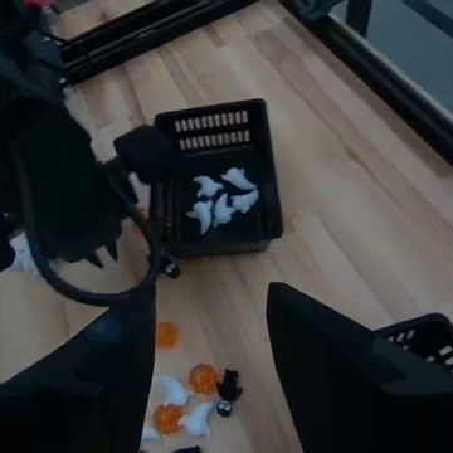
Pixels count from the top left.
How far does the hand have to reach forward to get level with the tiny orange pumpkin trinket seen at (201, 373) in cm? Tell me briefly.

The tiny orange pumpkin trinket seen at (201, 373): 17.3 centimetres.

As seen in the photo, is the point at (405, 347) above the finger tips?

No.

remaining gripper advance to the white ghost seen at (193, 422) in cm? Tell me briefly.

14.3 centimetres ahead.

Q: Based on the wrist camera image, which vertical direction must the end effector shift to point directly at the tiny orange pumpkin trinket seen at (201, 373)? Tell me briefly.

I'd say down.

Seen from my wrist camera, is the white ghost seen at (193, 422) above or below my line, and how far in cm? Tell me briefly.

Jog 19.2 centimetres down.

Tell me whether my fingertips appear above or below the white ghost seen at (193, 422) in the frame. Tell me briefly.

The fingertips appear above the white ghost seen at (193, 422) in the frame.

